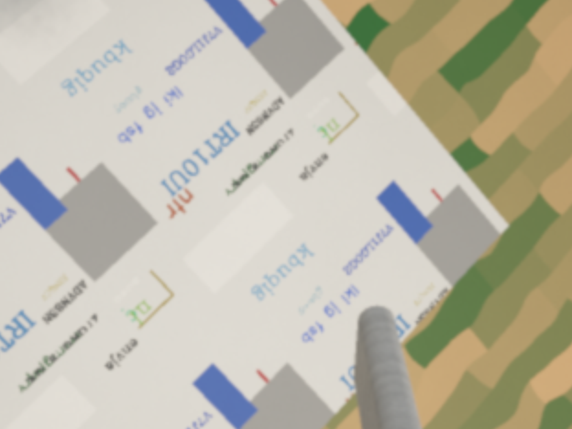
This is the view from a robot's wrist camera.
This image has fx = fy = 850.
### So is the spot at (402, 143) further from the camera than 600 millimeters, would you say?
nope

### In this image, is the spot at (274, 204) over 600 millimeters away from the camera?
nope

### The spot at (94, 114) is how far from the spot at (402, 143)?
90 millimeters

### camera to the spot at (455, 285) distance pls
256 millimeters

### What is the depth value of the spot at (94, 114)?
225 millimeters

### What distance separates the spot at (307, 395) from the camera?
239 millimeters

